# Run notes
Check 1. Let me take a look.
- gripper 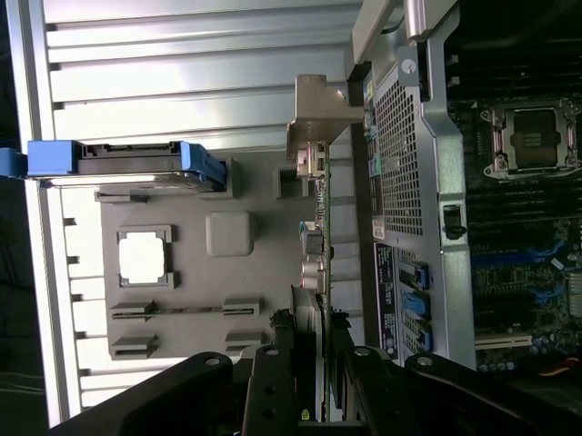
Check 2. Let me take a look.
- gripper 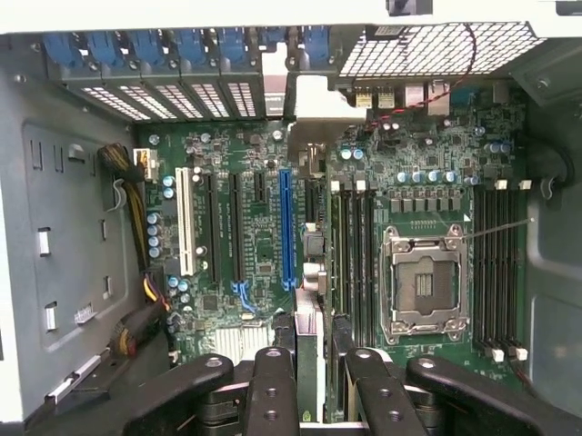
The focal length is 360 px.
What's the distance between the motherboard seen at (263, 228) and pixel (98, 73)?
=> Roughly 6.3 in.
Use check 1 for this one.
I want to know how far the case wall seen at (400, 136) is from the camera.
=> Roughly 10.1 in.
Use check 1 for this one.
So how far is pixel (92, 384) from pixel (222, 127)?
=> Roughly 12.0 in.
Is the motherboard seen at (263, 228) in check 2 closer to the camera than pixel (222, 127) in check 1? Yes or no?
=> Yes.
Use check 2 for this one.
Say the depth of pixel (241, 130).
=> Roughly 11.5 in.
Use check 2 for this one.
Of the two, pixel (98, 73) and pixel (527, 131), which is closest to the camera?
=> Pixel (98, 73).
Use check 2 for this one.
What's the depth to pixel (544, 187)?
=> Roughly 11.2 in.
